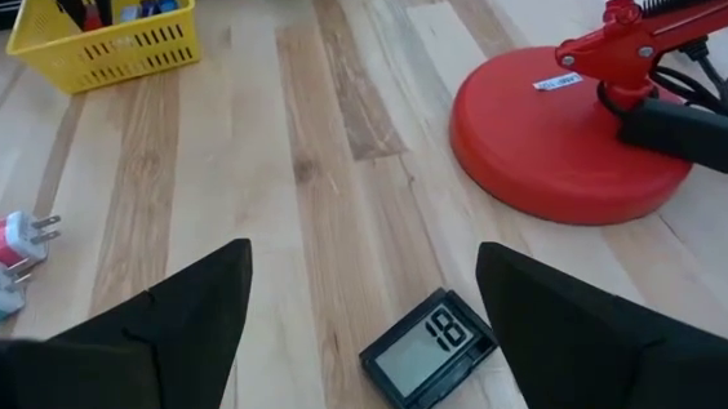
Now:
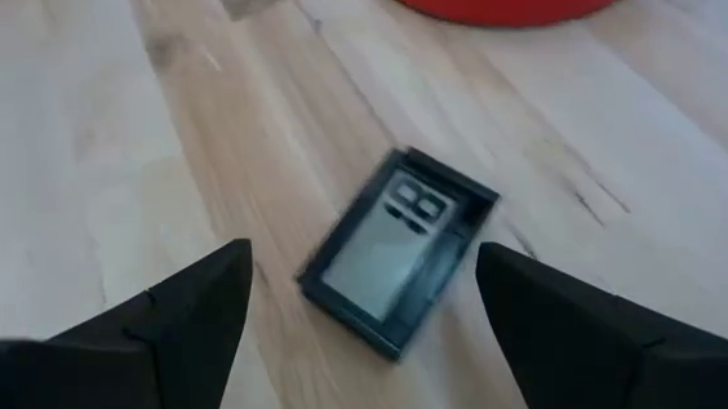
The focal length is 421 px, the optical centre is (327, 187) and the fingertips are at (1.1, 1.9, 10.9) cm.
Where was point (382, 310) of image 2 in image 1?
[409, 393]
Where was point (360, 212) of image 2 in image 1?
[409, 323]
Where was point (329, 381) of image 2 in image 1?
out of view
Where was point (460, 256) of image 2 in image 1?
[468, 373]
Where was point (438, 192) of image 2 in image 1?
[462, 325]
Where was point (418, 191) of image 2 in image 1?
[450, 321]
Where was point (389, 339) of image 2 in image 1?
out of view
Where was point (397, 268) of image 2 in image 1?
[425, 368]
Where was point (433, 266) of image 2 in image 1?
[449, 374]
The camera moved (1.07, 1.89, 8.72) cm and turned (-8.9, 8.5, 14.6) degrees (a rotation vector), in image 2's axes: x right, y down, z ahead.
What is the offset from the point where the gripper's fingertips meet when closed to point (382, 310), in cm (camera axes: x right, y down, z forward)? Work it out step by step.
In image 1: (409, 393)
Lens distortion: small, but there's too little parallax to triangulate reliably
Depth by eye ≈ 12.4 cm
Right of the camera = (x − centre x) × depth / focal length = (382 − 327) × 12.4 / 421 = 1.6 cm
Down from the camera = (y − centre y) × depth / focal length = (310 − 187) × 12.4 / 421 = 3.6 cm
Offset = (right, down, depth) − fingertips = (1.6, 3.6, 12.4) − (1.1, 1.9, 10.9) = (0.5, 1.7, 1.5) cm
If I closed now, would that point be between the fingertips? no
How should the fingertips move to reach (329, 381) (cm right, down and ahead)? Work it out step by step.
In image 1: out of view, so can't triangulate
Depth by eye ≈ 12.8 cm
Right of the camera = (x − centre x) × depth / focal length = (329 − 327) × 12.8 / 421 = 0.1 cm
Down from the camera = (y − centre y) × depth / focal length = (381 − 187) × 12.8 / 421 = 5.9 cm
Offset = (right, down, depth) − fingertips = (0.1, 5.9, 12.8) − (1.1, 1.9, 10.9) = (-1.0, 4.0, 1.9) cm
If I closed now, would that point be between the fingertips? no
